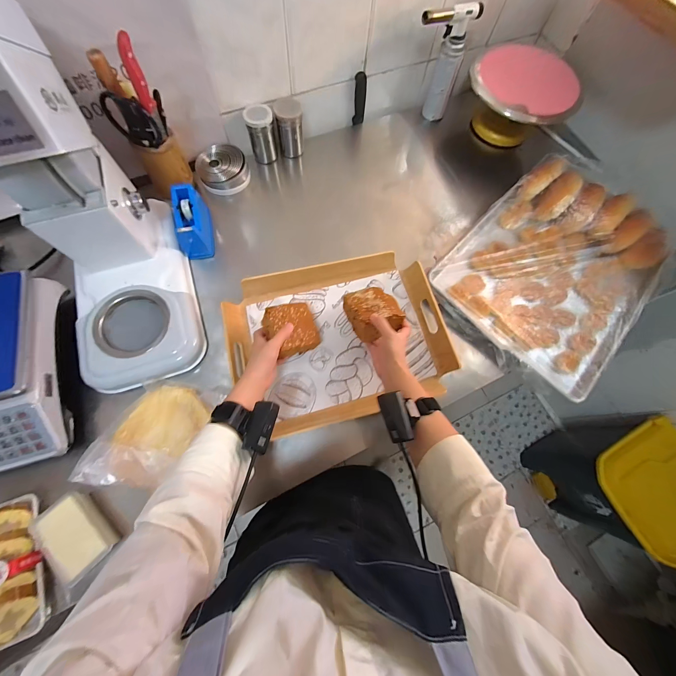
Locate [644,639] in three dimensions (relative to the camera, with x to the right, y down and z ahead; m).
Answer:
(1.105, 1.087, 1.030)

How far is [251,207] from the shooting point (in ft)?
2.762

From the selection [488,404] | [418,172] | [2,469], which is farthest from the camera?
[488,404]

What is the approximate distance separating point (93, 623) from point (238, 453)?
19.9 cm

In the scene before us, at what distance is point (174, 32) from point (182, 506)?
2.564ft

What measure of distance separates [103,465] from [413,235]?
79.4 centimetres

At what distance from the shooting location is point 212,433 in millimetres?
381

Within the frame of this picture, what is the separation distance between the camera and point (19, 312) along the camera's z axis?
1.567 ft

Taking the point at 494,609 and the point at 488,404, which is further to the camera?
the point at 488,404

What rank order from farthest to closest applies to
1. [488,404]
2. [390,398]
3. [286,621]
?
[488,404]
[390,398]
[286,621]

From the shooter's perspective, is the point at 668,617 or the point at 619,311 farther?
the point at 668,617

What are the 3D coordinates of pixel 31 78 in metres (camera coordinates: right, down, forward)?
(-0.399, -0.336, 0.371)

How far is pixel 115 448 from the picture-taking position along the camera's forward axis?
0.488 metres

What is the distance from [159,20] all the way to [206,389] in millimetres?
661

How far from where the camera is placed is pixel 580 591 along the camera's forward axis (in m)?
1.165

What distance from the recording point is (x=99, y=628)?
19.4 cm

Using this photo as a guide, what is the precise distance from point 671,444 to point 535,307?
714mm

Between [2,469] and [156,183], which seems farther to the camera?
[156,183]

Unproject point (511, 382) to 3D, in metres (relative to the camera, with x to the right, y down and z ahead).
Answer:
(0.803, 0.207, 1.321)

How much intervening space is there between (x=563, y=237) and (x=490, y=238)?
18.6cm

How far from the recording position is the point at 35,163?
0.398 metres

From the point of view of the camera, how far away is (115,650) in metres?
0.184

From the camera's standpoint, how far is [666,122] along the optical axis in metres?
0.642
